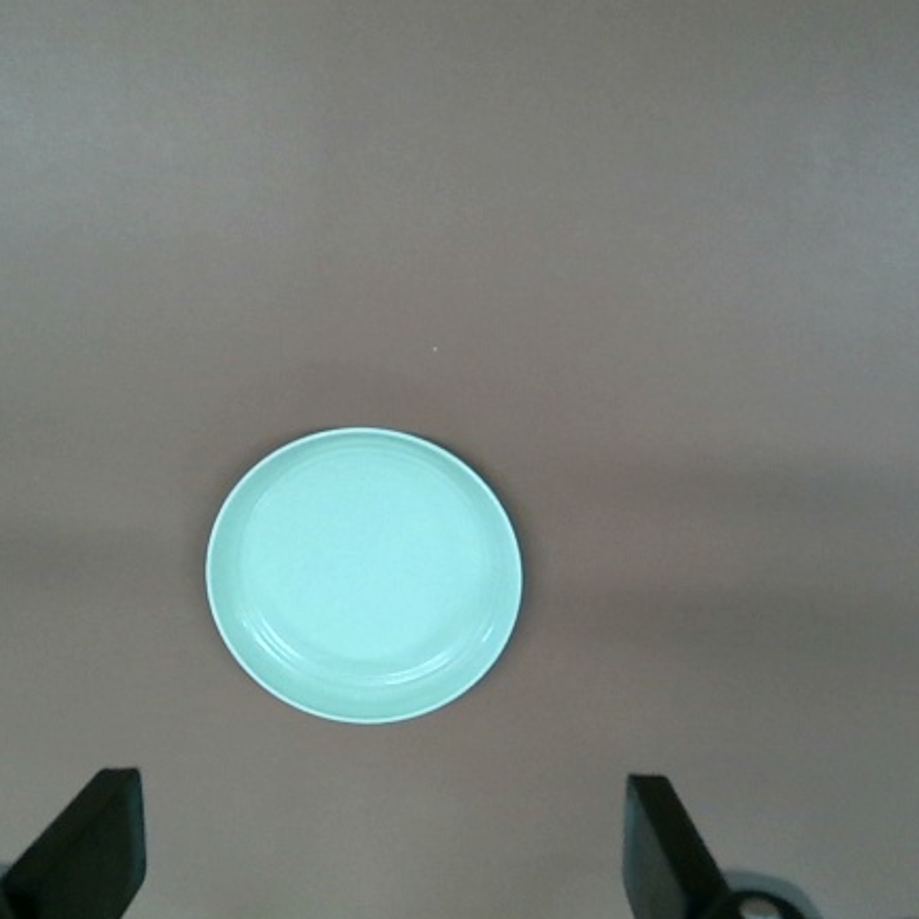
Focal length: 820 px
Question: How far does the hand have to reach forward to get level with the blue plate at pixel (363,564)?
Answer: It's 37.2 centimeters.

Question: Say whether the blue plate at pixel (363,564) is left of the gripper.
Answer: yes

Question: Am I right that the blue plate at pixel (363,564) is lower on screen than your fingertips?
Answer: No.

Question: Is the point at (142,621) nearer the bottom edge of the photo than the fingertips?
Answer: No.

